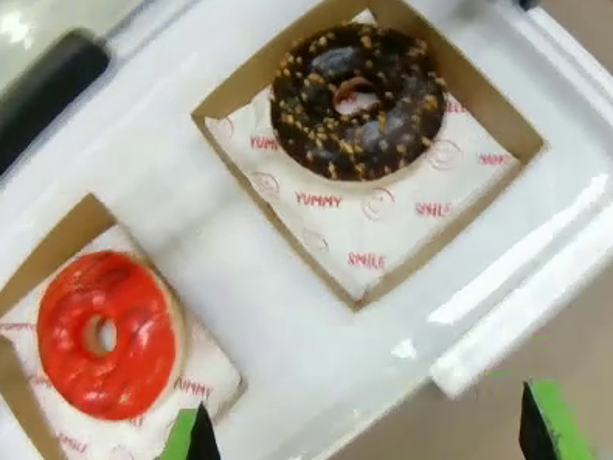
### More than 200 mm between the camera and the point at 242,59?
yes

### Depth reading at the point at 244,348? (in millimeters)
299

### How far back from the lens is the point at 453,187? (in millimeters)
287

### How far away does the point at 86,204 sit from the point where this was shot? (in millimeters)
299

### For this image, is the point at 567,185 less than 100 mm away from the camera?
no

